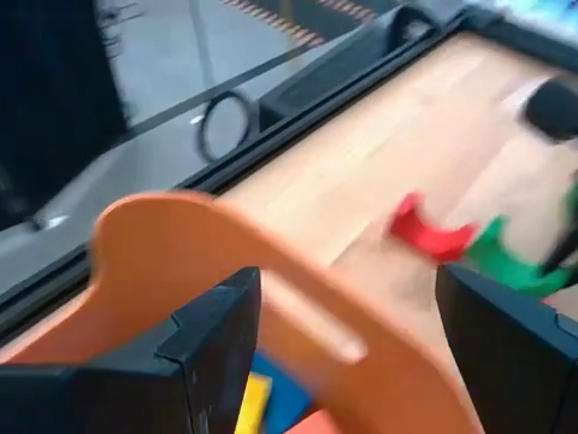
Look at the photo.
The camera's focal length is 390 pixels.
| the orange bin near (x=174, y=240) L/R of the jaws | Left. |
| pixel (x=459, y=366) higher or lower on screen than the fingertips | Lower. |
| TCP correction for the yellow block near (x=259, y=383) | 4 cm to the left / 10 cm down. |
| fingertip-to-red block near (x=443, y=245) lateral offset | 10 cm to the right. |
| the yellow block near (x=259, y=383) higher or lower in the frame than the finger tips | Lower. |
